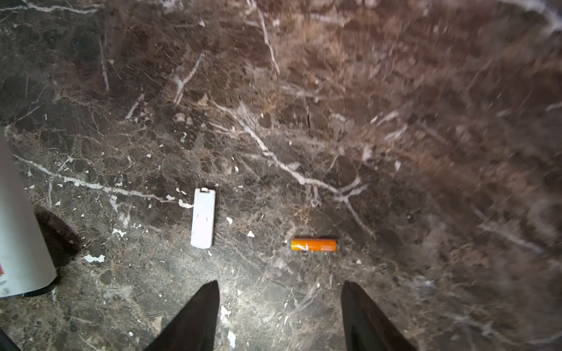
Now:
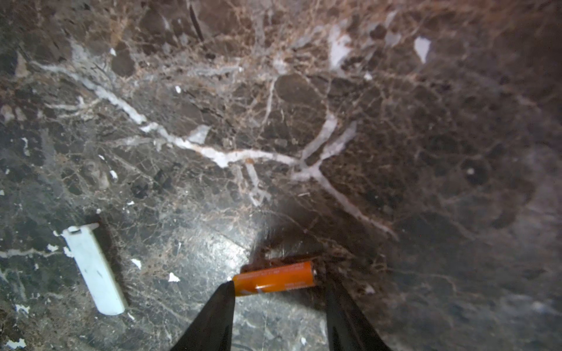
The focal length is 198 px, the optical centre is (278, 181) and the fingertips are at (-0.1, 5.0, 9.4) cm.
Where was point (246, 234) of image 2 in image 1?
[303, 220]
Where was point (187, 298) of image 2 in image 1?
[255, 248]
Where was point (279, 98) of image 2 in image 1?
[337, 163]
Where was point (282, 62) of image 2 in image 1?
[342, 150]
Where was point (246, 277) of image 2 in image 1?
[300, 240]
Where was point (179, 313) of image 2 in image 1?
[246, 257]
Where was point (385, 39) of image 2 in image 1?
[385, 157]
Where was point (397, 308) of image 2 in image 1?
[370, 274]
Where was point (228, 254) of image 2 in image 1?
[290, 228]
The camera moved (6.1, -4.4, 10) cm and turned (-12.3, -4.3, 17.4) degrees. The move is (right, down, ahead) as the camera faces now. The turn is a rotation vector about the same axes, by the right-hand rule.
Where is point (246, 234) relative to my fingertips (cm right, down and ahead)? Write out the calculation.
Same point in image 1: (303, 220)
Lens distortion: small
Corrected for the turn = (303, 220) rotated by (12.3, 4.3, -17.4) degrees = (322, 166)
Shift in x = 322 − 246 = 76 px
Pixels from centre = 322 − 278 = 44 px
Depth = (focal length × move right − pixels from centre × move ahead) / shift = (198 × 6.1 − 44 × 10) / 76 = (1207.8 − 440) / 76 = 767.8 / 76 = 10.1 cm
Right of the camera ≈ -1.6 cm
Down from the camera ≈ 2.5 cm
From the fingertips = (right, down, depth) − fingertips = (-1.6, 2.5, 10.1) − (-0.1, 5.0, 9.4) = (-1.5, -2.5, 0.7) cm
Between the fingers? no
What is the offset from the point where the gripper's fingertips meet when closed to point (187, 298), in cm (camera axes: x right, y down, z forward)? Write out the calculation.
Same point in image 1: (255, 248)
Lens distortion: small
Corrected for the turn = (255, 248) rotated by (12.3, 4.3, -17.4) degrees = (284, 205)
Shift in x = 284 − 187 = 97 px
Pixels from centre = 284 − 278 = 6 px
Depth = (focal length × move right − pixels from centre × move ahead) / shift = (198 × 6.1 − 6 × 10) / 97 = (1207.8 − 60) / 97 = 1147.8 / 97 = 11.8 cm
Right of the camera ≈ -5.5 cm
Down from the camera ≈ 6.5 cm
From the fingertips = (right, down, depth) − fingertips = (-5.5, 6.5, 11.8) − (-0.1, 5.0, 9.4) = (-5.4, 1.5, 2.4) cm
Between the fingers? no
